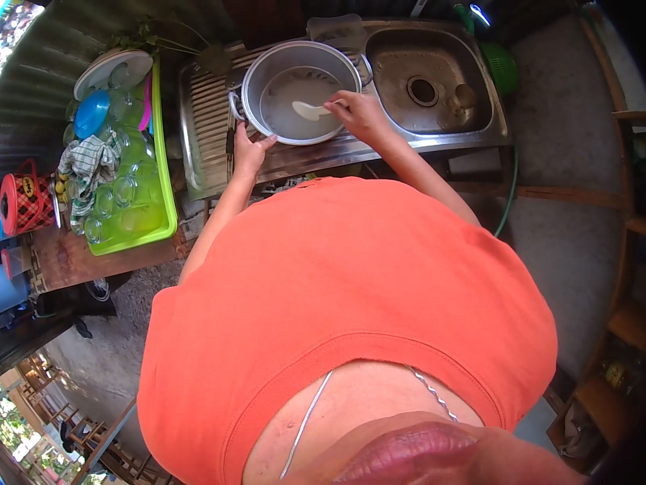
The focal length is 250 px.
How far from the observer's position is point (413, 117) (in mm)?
667

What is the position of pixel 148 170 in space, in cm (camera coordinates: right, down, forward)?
(-44.7, -18.8, 50.6)

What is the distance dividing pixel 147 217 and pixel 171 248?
0.343ft

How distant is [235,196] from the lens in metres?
0.38

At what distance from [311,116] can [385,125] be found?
19.0cm

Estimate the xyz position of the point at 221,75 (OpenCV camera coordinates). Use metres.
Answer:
(-0.260, -0.452, 0.516)

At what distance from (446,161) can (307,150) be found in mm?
1034

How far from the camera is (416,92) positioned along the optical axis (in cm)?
64.9

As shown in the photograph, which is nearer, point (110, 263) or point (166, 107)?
point (110, 263)

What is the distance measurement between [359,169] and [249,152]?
2.301 feet

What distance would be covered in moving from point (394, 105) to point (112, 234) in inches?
35.52

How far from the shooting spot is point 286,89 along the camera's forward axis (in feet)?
1.69

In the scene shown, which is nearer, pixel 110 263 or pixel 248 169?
pixel 248 169

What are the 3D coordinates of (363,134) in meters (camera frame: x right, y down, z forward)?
(0.066, -0.166, 0.358)

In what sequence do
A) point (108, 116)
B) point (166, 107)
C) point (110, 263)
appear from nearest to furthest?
1. point (108, 116)
2. point (110, 263)
3. point (166, 107)

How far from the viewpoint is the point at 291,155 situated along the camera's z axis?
60.1 centimetres

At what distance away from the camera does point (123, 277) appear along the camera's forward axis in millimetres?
1222

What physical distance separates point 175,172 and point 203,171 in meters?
0.41

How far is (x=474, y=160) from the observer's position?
1.00 m

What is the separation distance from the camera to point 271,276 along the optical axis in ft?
0.63

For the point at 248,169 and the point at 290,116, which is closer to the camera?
the point at 248,169

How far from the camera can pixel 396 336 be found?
0.495 feet

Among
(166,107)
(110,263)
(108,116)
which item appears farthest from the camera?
(166,107)
